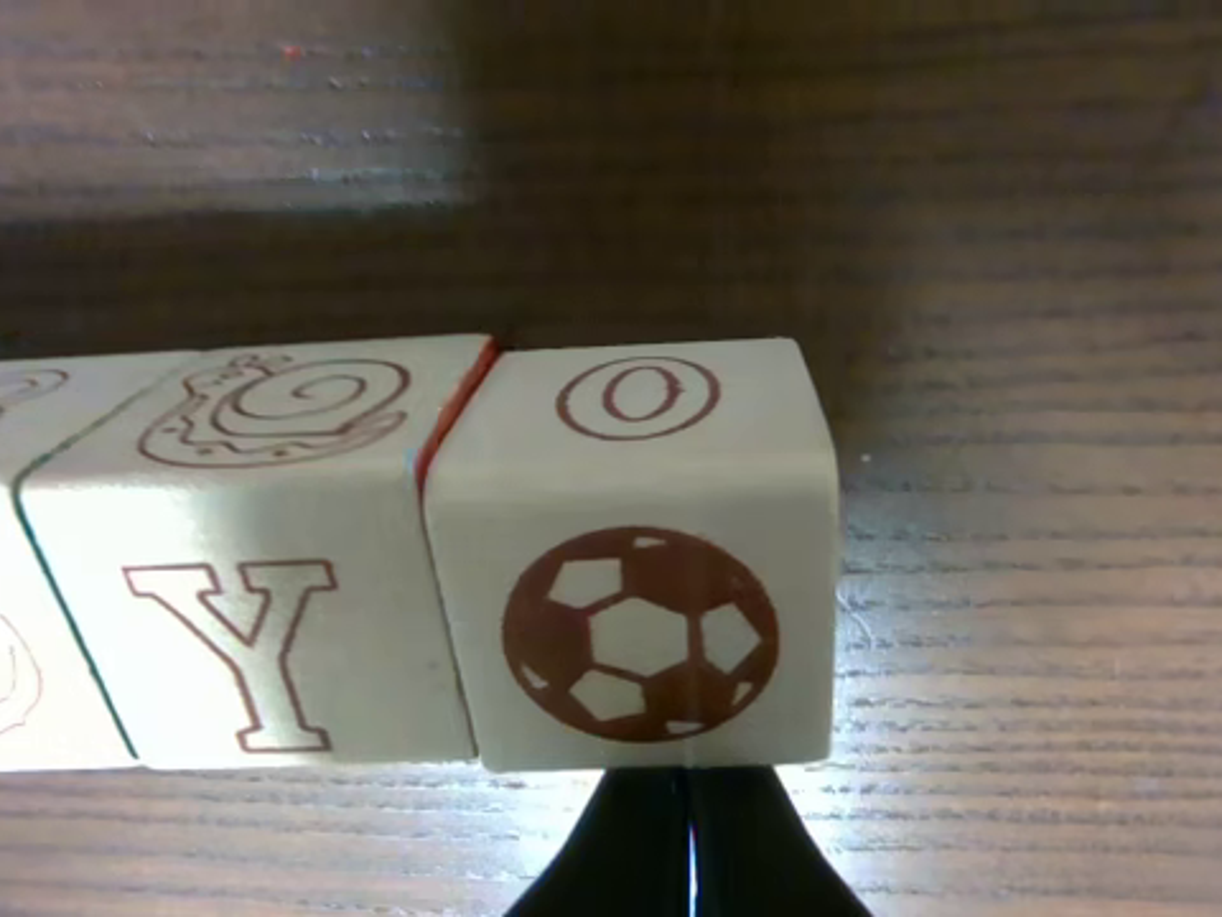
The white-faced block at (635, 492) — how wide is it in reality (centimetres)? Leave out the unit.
3.0
